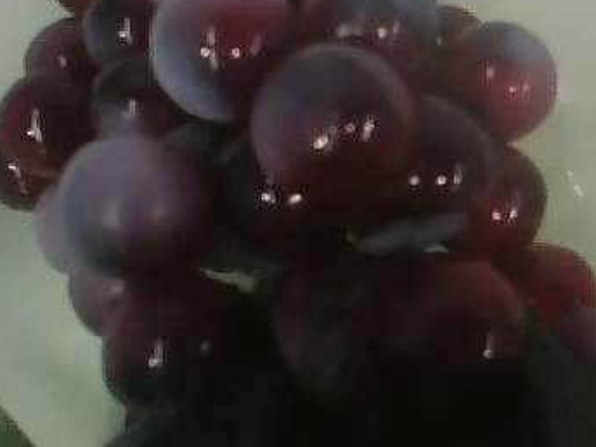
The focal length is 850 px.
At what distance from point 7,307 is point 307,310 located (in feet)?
0.388

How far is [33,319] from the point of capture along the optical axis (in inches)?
7.62

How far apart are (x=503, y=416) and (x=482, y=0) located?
12.8 cm

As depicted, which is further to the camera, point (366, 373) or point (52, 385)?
point (52, 385)

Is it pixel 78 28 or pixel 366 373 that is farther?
pixel 78 28

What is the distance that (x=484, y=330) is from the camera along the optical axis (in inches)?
3.53

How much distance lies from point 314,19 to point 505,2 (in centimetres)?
9.9

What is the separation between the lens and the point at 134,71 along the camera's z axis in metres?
0.129

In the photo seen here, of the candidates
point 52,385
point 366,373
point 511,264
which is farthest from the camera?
point 52,385

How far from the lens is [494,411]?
0.092 m

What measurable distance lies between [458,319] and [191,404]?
30 millimetres

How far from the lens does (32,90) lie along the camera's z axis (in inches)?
5.39

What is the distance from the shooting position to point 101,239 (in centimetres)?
10.4

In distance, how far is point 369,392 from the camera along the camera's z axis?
9.0 cm

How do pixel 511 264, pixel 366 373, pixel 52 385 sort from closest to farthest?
pixel 366 373, pixel 511 264, pixel 52 385

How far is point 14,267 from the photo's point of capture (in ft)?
0.642

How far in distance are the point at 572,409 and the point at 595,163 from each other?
11.4 cm

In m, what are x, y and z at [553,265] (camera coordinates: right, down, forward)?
(0.036, 0.006, 0.118)

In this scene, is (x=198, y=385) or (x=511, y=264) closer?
(x=198, y=385)

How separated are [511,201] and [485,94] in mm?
16

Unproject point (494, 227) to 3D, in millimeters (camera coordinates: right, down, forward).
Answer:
(28, 1, 120)

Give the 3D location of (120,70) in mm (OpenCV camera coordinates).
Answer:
(-27, -23, 130)

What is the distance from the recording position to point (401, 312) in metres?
0.090
